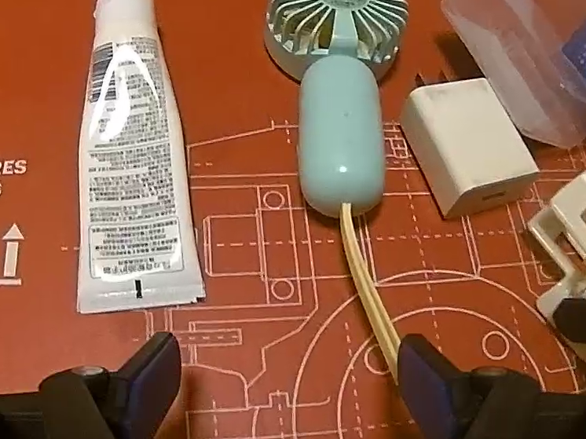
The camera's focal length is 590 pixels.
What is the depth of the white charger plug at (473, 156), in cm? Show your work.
Actual size ≈ 5.6 cm
Endpoints: (438, 83), (497, 206)
Apparent size = √((497 - 438)² + (206 - 83)²) = 136 px
Depth = focal length · actual size / apparent size = 590 · 5.6 / 136 = 24.3 cm
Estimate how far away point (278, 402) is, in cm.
19.5
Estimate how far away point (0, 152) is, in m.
0.228
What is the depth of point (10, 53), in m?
0.255
